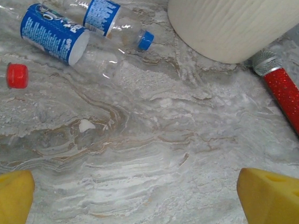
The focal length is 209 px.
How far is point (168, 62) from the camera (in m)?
0.38
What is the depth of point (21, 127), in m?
0.26
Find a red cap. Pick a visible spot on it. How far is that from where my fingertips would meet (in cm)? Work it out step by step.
Where the fingertips would meet: pixel (134, 181), depth ≈ 9.3 cm
Red cap: pixel (16, 75), depth ≈ 24.2 cm
Ahead = object depth - fingertip depth = 24.2 - 9.3 = 14.9 cm
Right of the fingertips ≈ -13.6 cm
Down from the fingertips ≈ -6.7 cm
Total distance = sqrt(ahead^2 + right^2 + down^2) = sqrt(14.9^2 + (-13.6)^2 + (-6.7)^2) = 21.3 cm
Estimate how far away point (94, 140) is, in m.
0.28
